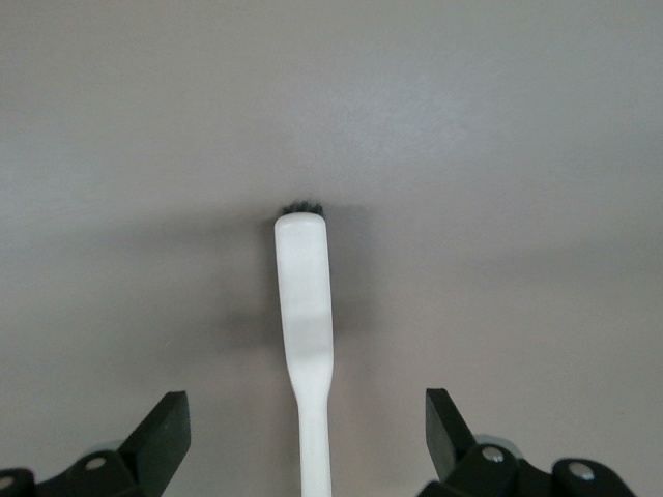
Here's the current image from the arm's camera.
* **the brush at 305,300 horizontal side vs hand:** left
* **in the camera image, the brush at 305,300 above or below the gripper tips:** above
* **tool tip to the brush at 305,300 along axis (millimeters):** 149
